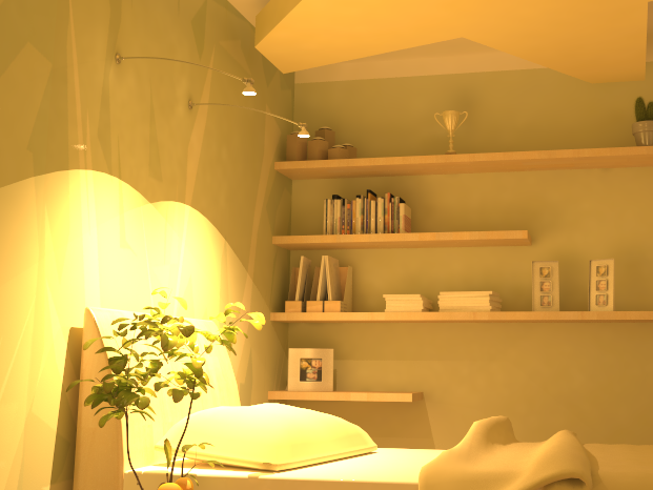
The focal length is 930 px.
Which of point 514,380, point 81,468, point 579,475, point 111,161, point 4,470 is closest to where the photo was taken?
point 579,475

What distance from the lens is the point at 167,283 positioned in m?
3.74

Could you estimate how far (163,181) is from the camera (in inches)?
146

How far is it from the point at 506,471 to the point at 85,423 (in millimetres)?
1324

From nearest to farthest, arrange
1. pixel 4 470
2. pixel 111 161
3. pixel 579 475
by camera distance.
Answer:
pixel 579 475 → pixel 4 470 → pixel 111 161

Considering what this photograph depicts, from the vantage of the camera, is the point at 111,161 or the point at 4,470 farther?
the point at 111,161

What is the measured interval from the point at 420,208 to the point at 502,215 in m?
0.45

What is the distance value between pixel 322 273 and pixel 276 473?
2.05m

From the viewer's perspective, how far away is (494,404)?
15.7 feet

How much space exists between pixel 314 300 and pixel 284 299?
0.19 metres

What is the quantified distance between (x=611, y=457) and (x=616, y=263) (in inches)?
74.2

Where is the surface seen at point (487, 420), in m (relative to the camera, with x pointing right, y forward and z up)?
(0.60, 3.49, -0.65)

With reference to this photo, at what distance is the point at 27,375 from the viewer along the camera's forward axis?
9.34 feet

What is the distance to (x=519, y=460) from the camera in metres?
2.95

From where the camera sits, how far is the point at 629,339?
465cm

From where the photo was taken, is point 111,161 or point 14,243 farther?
point 111,161

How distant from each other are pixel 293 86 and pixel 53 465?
2.91 m

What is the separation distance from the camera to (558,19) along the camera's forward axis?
3836 millimetres

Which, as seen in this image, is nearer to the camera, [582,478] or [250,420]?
[582,478]

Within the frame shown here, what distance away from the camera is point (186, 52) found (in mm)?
3936

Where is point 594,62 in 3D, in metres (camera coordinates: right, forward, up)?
(1.29, 4.38, 0.88)

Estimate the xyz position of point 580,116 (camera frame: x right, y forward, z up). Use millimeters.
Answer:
(1349, 4852, 682)

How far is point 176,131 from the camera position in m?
3.83
